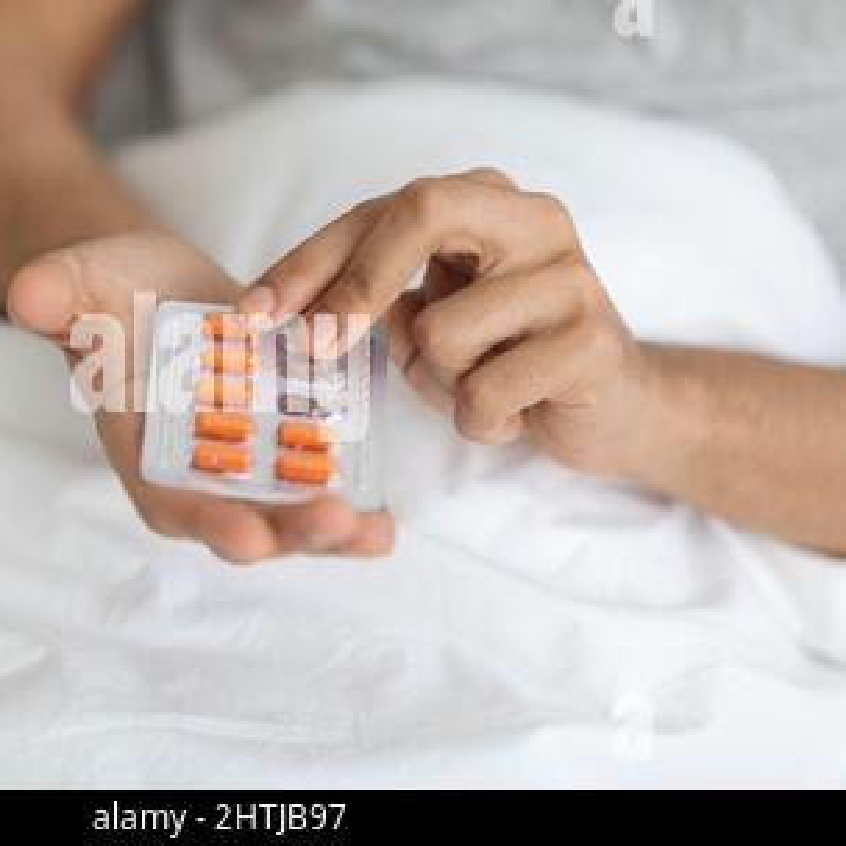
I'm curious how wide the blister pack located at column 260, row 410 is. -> 7.5 centimetres.
